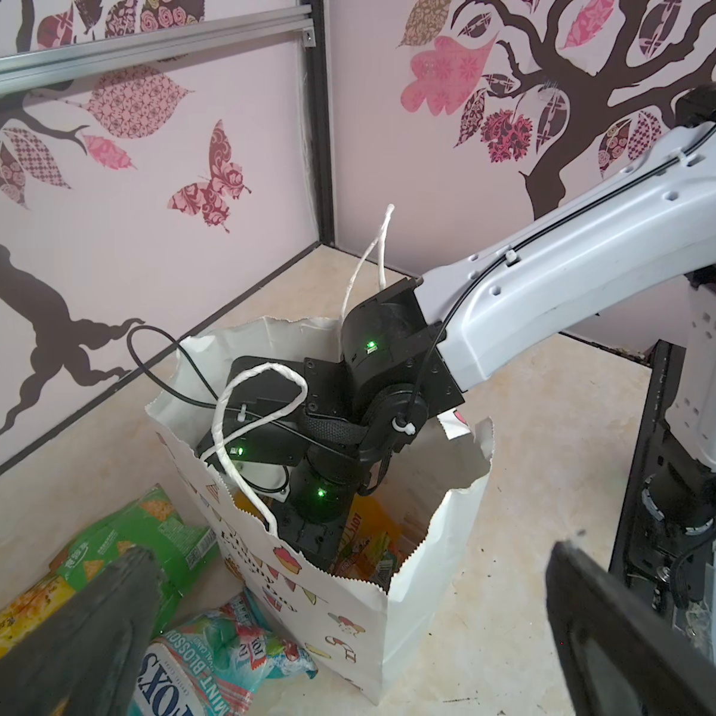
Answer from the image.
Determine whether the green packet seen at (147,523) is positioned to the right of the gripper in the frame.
no
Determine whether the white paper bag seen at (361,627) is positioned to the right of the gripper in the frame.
yes
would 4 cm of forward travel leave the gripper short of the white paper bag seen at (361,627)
yes
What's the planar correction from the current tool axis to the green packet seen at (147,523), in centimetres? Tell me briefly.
It's 21.9 cm left and 28.3 cm down.
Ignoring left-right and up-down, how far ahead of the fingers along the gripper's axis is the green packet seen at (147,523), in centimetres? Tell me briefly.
25.5 cm or so.
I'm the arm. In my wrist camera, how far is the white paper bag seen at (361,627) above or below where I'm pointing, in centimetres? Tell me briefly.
16.6 cm down in the tool frame.
